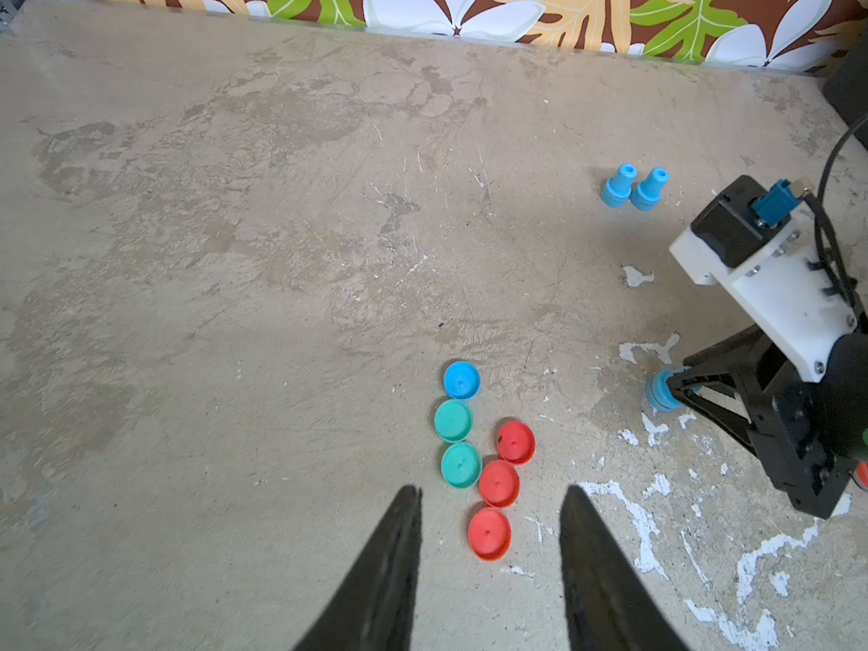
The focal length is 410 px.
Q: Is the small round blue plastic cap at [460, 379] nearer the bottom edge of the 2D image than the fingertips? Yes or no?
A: no
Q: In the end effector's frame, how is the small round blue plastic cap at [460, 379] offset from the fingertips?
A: left by 24 mm, down by 106 mm, forward by 170 mm
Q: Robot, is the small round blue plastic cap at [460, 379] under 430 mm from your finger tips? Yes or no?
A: yes
